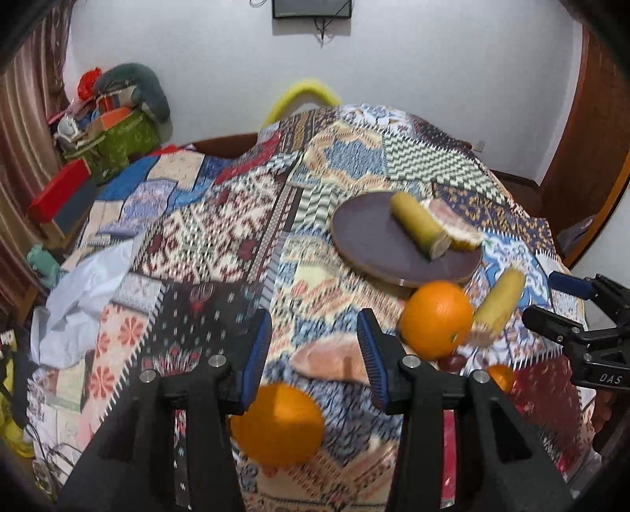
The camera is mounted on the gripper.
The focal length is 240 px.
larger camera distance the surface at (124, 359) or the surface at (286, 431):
the surface at (124, 359)
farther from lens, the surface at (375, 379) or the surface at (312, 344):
the surface at (312, 344)
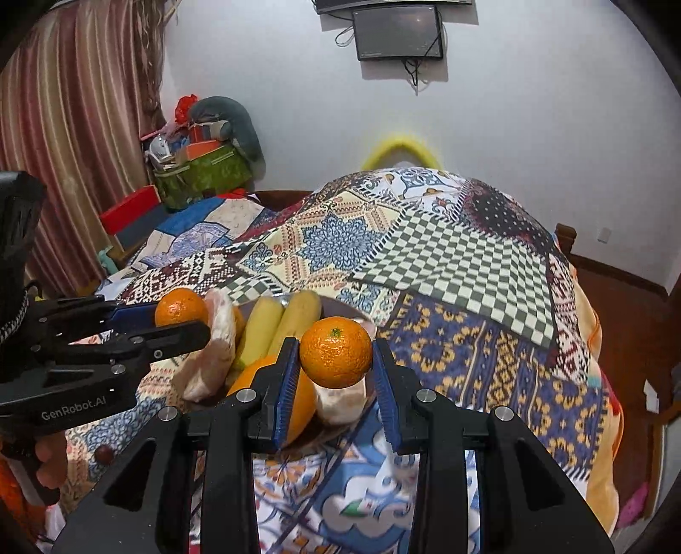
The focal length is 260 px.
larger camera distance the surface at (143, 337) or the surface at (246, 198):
the surface at (246, 198)
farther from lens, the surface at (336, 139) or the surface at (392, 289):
the surface at (336, 139)
